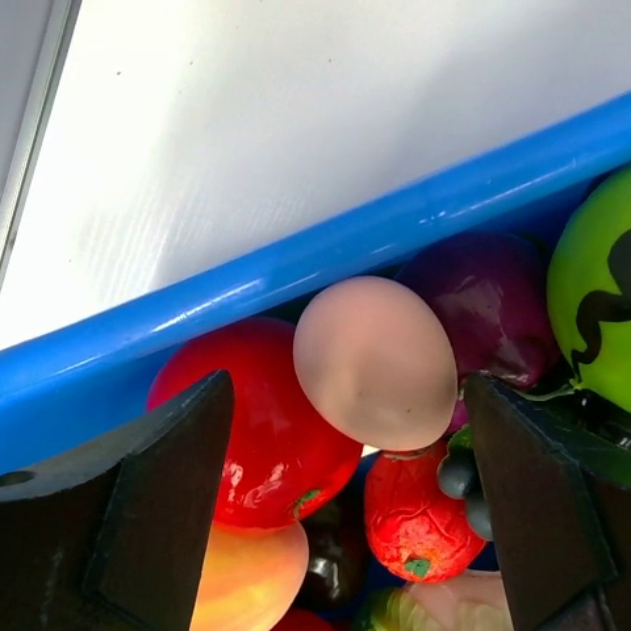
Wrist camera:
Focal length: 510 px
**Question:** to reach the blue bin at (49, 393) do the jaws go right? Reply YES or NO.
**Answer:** NO

